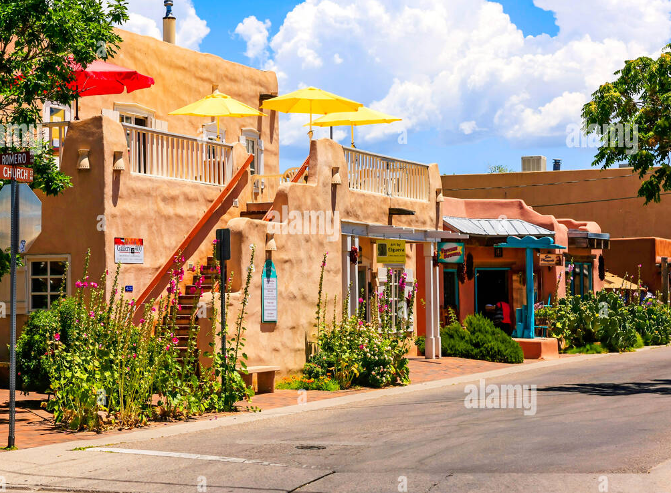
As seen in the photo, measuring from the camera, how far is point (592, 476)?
30.1 feet

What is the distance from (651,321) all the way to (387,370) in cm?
1676

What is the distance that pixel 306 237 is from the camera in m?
19.9

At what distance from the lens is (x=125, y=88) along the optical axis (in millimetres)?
20416

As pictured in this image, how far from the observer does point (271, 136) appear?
27123 mm

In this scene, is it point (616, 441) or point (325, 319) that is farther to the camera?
point (325, 319)

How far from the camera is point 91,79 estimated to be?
59.9ft

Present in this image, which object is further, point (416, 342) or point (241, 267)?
point (416, 342)

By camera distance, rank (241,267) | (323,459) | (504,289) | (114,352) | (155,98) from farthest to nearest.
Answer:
(504,289)
(155,98)
(241,267)
(114,352)
(323,459)

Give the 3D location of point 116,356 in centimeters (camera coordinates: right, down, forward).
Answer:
(-318, 160, 1352)

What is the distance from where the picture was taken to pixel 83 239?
17.1 meters

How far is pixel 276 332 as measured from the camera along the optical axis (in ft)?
61.4

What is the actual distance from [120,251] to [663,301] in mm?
30973

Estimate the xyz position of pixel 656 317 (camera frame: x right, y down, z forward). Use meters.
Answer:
(11.14, 2.46, 33.04)

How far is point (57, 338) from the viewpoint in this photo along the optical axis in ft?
44.8

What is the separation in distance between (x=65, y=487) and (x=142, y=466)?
1117 mm

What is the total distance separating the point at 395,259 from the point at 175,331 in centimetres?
769

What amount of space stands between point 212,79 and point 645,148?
11.7 metres

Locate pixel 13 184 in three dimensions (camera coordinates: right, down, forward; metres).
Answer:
(-3.80, -0.73, 11.01)

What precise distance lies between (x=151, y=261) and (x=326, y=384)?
4.19 m

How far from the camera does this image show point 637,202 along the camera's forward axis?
52474 millimetres

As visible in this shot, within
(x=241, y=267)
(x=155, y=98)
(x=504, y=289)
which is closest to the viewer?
(x=241, y=267)

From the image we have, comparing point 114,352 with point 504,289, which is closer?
point 114,352
